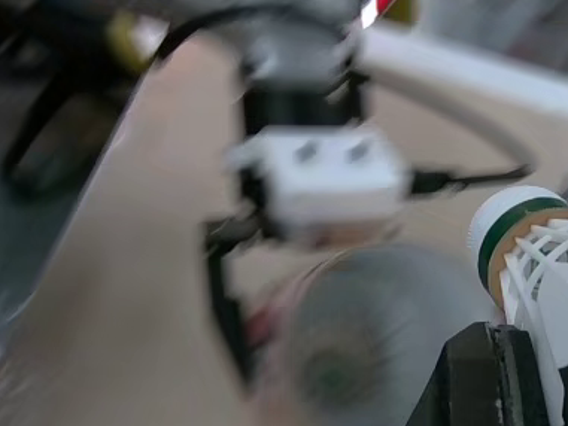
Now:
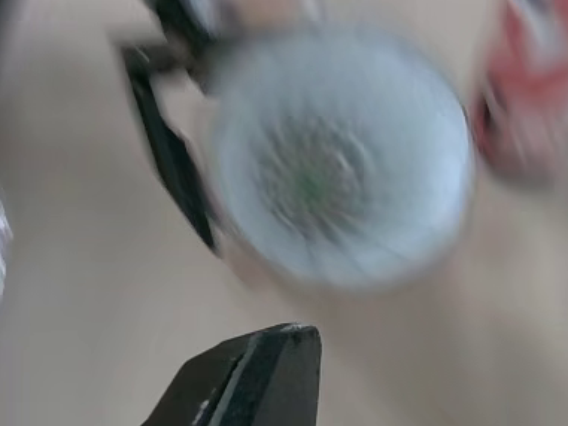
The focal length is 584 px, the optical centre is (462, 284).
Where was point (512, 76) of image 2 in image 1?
hidden
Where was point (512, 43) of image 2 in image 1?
hidden
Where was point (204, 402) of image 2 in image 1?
on the gripper
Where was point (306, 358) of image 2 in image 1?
on the gripper
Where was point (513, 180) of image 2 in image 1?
hidden
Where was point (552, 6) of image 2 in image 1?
out of view
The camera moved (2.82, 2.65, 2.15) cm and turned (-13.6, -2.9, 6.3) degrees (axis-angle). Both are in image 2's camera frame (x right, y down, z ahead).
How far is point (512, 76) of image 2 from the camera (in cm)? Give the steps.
Match in image 1: hidden, so can't triangulate
Depth ≈ 28.9 cm
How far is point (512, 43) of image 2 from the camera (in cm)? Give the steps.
Match in image 1: hidden, so can't triangulate
Depth ≈ 27.9 cm
